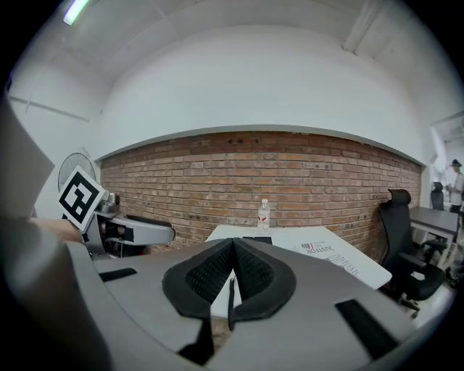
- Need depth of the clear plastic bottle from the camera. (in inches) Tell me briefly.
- The estimated depth of the clear plastic bottle from the camera is 23.6 in.
